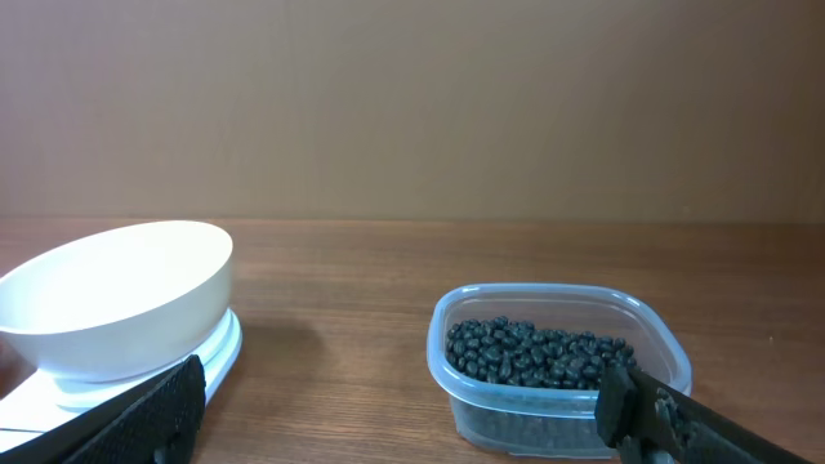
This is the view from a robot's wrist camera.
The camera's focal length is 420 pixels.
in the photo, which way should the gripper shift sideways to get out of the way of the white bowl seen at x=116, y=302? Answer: right
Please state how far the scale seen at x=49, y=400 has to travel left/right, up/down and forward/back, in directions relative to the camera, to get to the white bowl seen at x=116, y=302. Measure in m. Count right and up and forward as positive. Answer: +0.007, +0.063, +0.062
